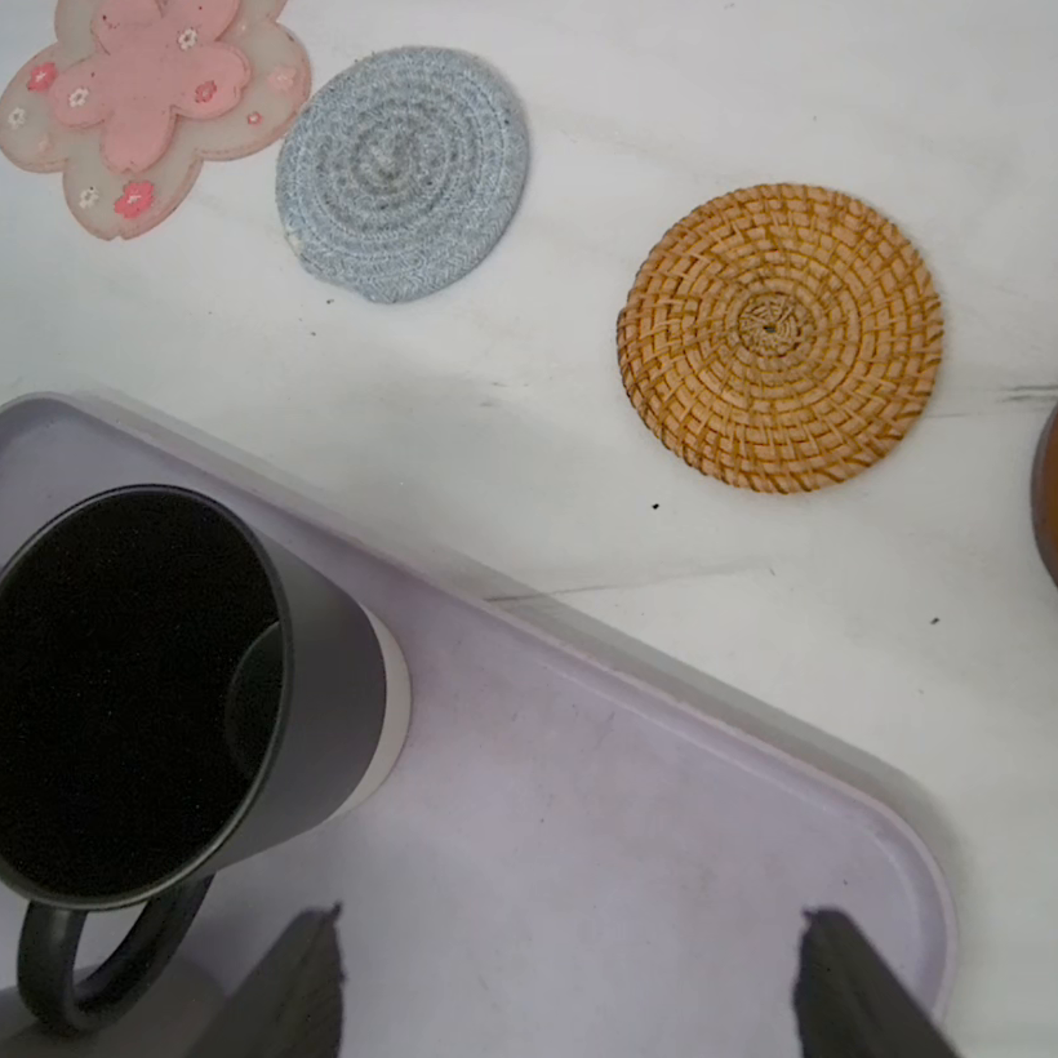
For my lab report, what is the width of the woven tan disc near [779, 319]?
10.6 centimetres.

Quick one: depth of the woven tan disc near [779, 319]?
29.9 centimetres.

